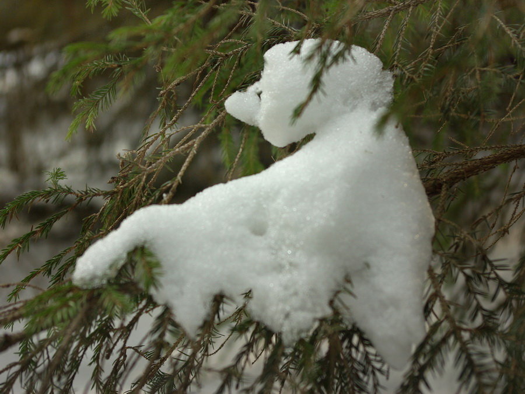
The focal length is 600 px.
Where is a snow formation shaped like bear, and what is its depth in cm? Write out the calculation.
Location: (300, 215)
Opposite edges: (79, 285), (411, 153)
Apparent span = √((411 − 79)² + (285 − 153)²) = 357 px
Actual span ≈ 25.0 cm
Distance = focal length × actual span ÷ apparent span = 600 × 25.0 ÷ 357 = 42.0 cm
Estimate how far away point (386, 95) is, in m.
0.467
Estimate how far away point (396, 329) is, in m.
0.401
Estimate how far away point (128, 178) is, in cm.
49.6
